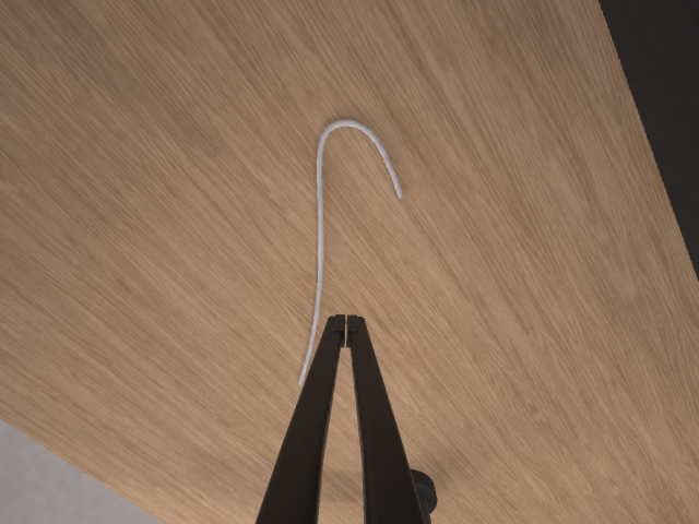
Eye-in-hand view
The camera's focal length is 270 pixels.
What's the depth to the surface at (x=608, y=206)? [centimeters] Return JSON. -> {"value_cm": 25.1}
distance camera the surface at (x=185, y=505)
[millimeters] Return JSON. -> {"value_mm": 451}
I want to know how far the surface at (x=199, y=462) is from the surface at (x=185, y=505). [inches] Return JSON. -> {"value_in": 4.8}
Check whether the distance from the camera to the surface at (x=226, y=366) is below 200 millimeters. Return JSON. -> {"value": false}
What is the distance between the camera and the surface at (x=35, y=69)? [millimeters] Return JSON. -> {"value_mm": 231}
